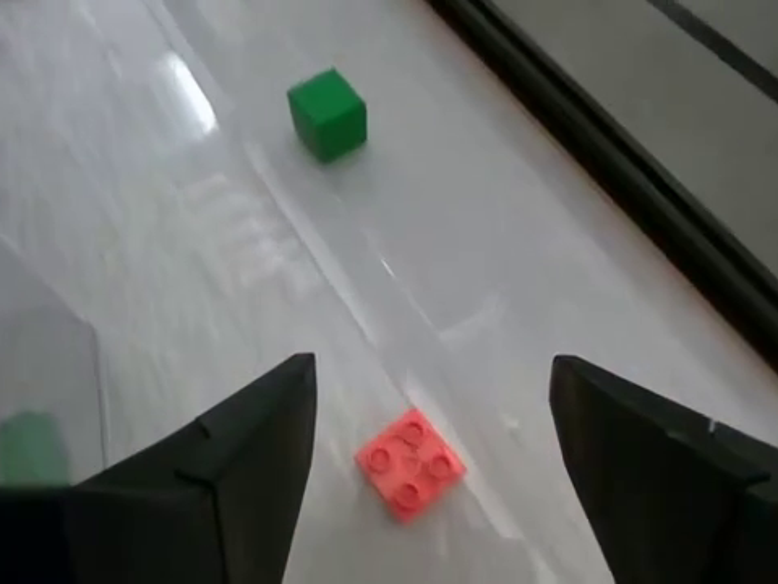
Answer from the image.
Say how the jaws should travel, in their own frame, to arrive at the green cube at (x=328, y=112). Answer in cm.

The fingertips will meet the green cube at (x=328, y=112) after a gripper-frame move of 3.9cm to the left, 4.8cm up and 18.7cm forward.

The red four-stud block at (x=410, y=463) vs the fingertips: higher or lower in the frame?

In the frame, the red four-stud block at (x=410, y=463) appears lower than the fingertips.

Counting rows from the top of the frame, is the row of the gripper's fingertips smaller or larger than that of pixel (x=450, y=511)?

The row number is smaller for the gripper's fingertips.

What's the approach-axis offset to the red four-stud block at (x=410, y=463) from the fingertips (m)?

Something like 0.074m.

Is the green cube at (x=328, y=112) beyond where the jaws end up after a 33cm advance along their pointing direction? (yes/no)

No

